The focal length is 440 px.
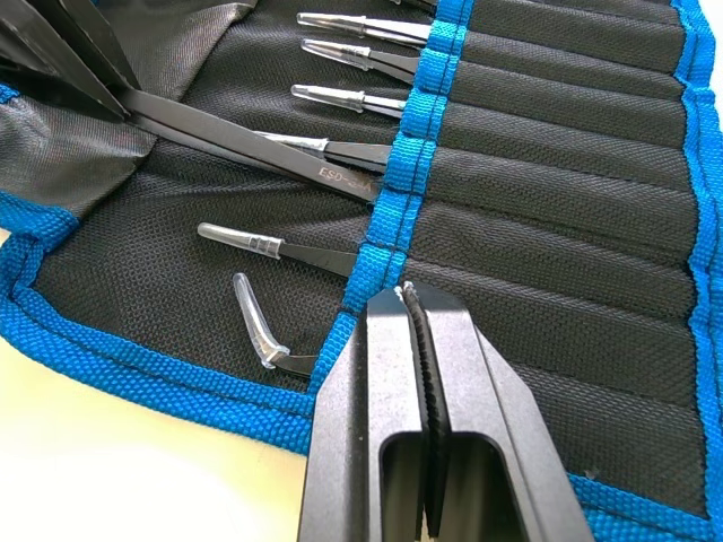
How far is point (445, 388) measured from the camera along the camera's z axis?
0.207ft

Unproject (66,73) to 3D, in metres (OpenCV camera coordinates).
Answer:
(-0.077, -0.050, 0.114)

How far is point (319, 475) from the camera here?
55 millimetres

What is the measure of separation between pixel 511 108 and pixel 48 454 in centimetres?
15.8

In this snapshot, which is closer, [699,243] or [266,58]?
[699,243]

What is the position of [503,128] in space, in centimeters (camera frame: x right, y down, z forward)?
(4.3, -4.3, 13.5)

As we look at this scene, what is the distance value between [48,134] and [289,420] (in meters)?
0.12

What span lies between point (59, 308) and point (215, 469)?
0.06 m

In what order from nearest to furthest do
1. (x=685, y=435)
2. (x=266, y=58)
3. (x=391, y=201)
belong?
(x=685, y=435) < (x=391, y=201) < (x=266, y=58)

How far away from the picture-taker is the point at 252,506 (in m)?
0.09

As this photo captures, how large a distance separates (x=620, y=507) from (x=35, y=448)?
126mm

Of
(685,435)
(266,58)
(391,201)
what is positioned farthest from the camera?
(266,58)

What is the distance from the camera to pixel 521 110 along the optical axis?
14.2cm

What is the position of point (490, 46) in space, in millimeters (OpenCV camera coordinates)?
(46, -78, 156)

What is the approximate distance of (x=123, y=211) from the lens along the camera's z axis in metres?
0.13

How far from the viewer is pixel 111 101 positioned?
12.3cm

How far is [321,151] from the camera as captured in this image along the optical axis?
132mm

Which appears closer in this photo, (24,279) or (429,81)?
(24,279)

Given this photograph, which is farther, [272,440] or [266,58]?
[266,58]

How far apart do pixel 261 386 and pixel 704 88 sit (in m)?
0.17

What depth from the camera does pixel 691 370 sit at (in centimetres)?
10.1

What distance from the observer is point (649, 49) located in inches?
6.10

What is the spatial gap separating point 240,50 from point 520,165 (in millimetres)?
106
